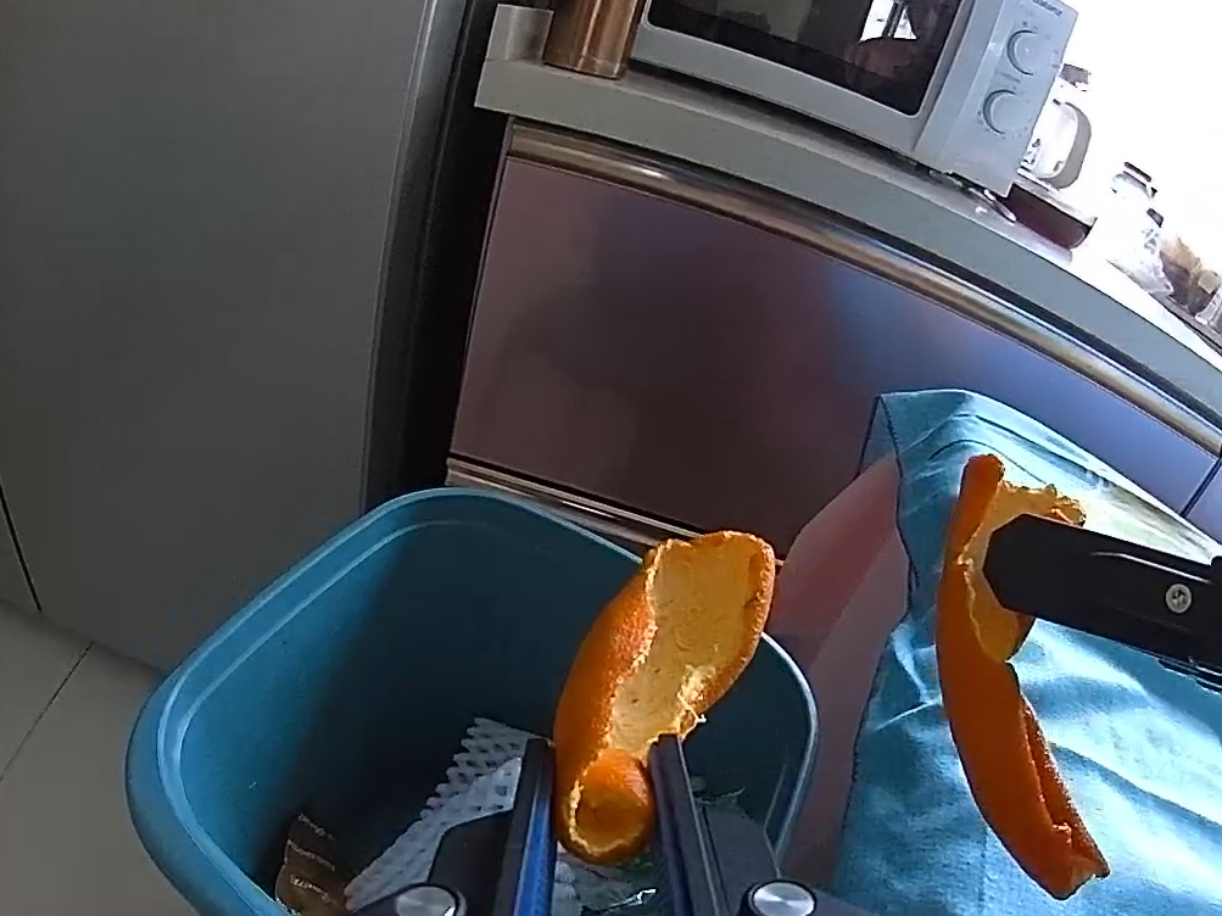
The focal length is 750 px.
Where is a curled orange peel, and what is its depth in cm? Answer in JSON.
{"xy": [663, 674], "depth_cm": 13.0}
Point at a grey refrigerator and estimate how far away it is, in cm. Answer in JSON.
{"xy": [200, 150], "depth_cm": 43.5}
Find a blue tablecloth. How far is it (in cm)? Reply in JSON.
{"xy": [1175, 881], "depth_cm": 16.7}
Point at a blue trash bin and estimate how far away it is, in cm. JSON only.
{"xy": [249, 710], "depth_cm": 24.7}
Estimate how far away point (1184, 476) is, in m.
0.57
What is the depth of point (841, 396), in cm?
59.8
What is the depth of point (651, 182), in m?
0.51
